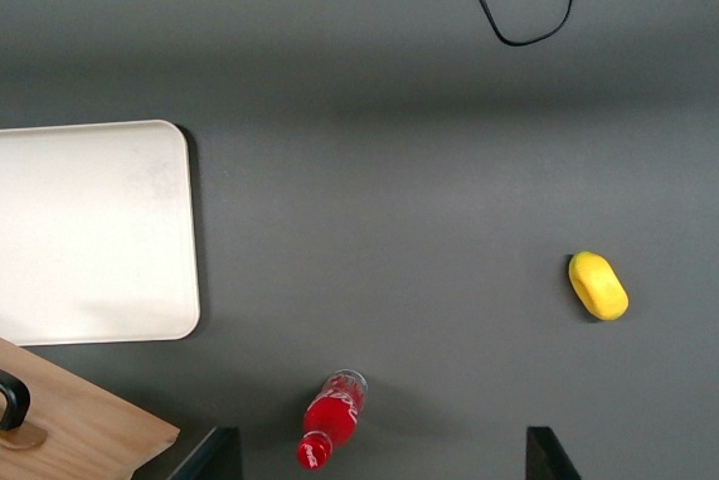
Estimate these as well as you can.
Q: Turn this photo 90° to the right: does the red soda bottle at (331, 415) end up above or below the yellow lemon at (594, 281)?
A: above
Q: Suppose the red soda bottle at (331, 415) is pushed on its right side, camera view. Does it slide toward the yellow lemon at (594, 281)?
A: no
